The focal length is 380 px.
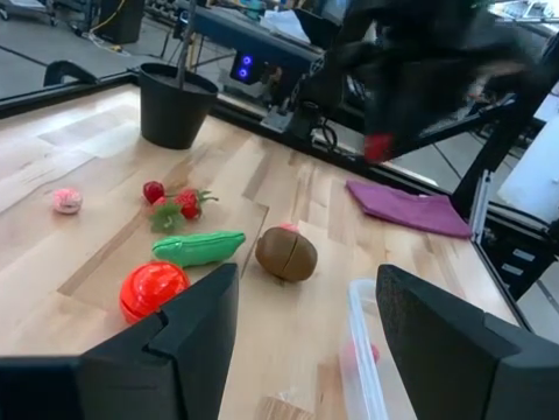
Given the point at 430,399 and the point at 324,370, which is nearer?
the point at 430,399

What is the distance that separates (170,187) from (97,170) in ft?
0.289

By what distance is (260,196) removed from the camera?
55.0cm

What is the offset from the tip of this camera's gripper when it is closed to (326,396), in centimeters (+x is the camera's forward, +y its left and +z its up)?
(18.8, -2.9, -12.7)

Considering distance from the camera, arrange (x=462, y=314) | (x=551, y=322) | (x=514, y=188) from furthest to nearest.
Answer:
1. (x=514, y=188)
2. (x=551, y=322)
3. (x=462, y=314)

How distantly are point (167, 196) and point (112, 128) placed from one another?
0.185 meters

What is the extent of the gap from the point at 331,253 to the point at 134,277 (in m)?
0.268

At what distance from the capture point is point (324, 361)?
1.072ft

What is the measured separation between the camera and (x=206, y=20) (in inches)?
42.52

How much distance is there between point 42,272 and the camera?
300 millimetres

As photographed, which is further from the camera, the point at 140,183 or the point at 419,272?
the point at 419,272

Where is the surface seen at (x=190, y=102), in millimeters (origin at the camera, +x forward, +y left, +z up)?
(538, 128, 154)

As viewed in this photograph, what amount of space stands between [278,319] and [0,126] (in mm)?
409

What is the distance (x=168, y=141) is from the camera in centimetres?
57.0

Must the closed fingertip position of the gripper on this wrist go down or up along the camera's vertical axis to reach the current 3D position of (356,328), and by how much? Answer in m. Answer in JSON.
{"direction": "down", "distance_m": 0.071}

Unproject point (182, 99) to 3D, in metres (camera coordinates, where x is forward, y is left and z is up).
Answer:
(0.531, 0.137, 0.155)

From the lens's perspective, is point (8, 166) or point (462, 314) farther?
point (8, 166)

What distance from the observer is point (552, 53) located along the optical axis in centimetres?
65.9

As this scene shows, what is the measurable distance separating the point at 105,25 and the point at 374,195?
12.834 feet

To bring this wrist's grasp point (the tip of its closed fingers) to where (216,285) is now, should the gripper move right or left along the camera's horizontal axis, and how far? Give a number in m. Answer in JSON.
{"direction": "left", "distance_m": 0.024}

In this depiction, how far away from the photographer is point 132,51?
3890 mm

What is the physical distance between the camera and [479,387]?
6.1cm

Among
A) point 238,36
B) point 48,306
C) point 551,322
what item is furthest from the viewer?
point 551,322

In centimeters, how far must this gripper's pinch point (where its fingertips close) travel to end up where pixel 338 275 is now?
34.5

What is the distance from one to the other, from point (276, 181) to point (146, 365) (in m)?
0.565

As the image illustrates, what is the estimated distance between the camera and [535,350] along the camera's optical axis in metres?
0.060

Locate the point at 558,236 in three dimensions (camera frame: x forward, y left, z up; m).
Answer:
(0.772, -0.571, -0.054)
